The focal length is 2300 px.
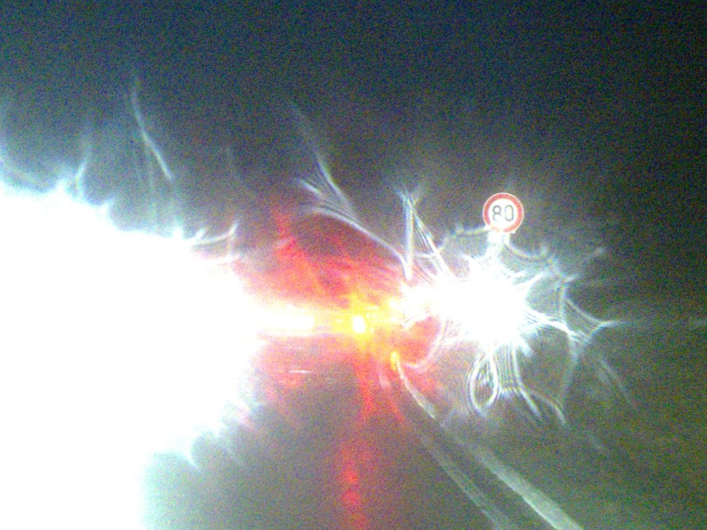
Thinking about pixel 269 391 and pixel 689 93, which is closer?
pixel 269 391

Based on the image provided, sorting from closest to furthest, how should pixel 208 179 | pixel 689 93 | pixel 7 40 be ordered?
pixel 208 179 → pixel 689 93 → pixel 7 40

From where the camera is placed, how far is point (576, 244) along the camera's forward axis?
1307 inches

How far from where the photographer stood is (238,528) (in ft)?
43.9

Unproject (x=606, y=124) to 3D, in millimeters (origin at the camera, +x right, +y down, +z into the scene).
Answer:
(3627, -1998, 33103)

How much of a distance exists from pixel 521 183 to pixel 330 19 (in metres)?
3.62

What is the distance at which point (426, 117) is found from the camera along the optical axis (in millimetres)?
33290

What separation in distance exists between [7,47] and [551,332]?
130 ft

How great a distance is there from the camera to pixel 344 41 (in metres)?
33.3

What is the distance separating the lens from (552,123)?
3318cm

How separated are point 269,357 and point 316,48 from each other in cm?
984

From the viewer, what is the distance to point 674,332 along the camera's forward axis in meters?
27.3

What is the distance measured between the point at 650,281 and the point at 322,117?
5.26 meters

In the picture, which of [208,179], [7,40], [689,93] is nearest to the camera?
[208,179]

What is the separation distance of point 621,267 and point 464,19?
165 inches

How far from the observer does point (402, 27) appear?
33131mm

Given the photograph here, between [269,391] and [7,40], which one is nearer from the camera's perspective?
[269,391]

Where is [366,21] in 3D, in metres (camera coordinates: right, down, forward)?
(0.19, -3.47, 33.09)

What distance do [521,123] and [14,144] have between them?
38.7 m

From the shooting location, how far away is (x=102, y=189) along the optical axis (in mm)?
76956

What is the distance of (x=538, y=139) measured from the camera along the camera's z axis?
3321 centimetres

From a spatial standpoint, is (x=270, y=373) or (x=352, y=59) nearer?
(x=270, y=373)

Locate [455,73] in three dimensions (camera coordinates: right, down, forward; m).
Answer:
(1.46, -2.73, 33.19)
